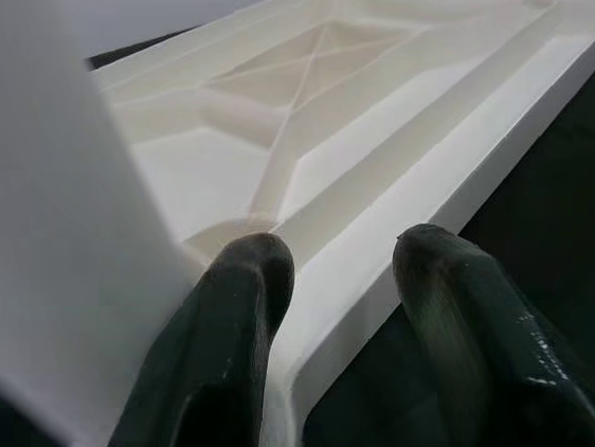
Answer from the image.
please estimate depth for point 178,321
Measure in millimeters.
Its depth is about 64 mm.

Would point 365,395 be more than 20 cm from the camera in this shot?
no

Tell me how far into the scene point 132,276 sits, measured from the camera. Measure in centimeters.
7.2 cm.

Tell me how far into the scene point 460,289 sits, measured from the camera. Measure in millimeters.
It's 68 mm away.

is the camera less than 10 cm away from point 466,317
yes

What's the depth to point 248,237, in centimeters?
9.3 cm from the camera.

